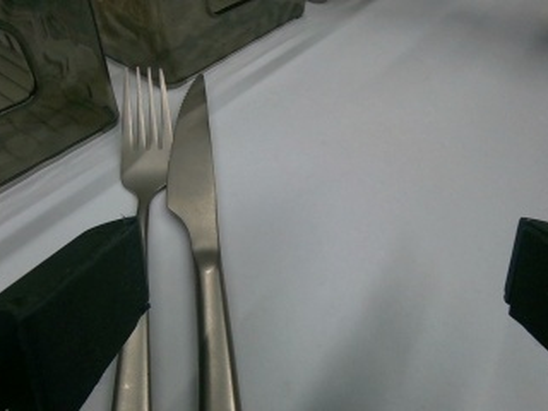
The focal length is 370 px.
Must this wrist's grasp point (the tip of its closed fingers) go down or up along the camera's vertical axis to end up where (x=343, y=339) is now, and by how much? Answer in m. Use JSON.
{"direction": "down", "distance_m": 0.041}

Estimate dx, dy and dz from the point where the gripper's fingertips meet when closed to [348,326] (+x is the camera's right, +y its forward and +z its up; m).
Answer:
(0.012, 0.023, -0.037)

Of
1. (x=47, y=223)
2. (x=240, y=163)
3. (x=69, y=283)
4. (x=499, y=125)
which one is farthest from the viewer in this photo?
(x=499, y=125)

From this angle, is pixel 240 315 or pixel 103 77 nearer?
pixel 240 315

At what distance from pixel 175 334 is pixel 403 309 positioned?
0.085 meters

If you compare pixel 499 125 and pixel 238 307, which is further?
pixel 499 125

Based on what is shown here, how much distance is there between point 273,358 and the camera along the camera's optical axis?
0.416ft

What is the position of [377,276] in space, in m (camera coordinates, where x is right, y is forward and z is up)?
(0.043, 0.150, -0.029)

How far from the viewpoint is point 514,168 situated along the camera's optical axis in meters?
0.201

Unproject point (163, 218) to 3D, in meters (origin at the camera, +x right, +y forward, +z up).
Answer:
(-0.046, 0.160, -0.005)

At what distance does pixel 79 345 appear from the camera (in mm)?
67

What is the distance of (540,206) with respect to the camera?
184 millimetres

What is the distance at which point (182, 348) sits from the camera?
0.127 metres

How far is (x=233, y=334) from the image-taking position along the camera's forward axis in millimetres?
131

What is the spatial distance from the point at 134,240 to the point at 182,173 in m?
0.095

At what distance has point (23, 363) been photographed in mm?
55

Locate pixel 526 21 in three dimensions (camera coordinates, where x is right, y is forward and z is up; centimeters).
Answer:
(24.0, 33.8, 17.5)

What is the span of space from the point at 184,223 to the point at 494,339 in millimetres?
130

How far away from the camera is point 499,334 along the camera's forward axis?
0.138 metres

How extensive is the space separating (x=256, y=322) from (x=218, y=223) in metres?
0.047

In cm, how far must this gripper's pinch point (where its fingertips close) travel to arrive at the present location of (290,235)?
4.9

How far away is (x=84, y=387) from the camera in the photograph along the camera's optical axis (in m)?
0.068

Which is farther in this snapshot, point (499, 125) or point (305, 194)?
point (499, 125)

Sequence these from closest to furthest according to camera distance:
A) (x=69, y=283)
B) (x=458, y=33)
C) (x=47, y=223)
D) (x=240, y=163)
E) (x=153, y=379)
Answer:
(x=69, y=283)
(x=153, y=379)
(x=47, y=223)
(x=240, y=163)
(x=458, y=33)

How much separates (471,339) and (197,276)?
0.347 feet

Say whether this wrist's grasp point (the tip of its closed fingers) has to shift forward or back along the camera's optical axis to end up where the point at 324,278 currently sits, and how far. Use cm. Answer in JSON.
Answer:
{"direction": "forward", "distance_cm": 3.6}

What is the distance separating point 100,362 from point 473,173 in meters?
0.193
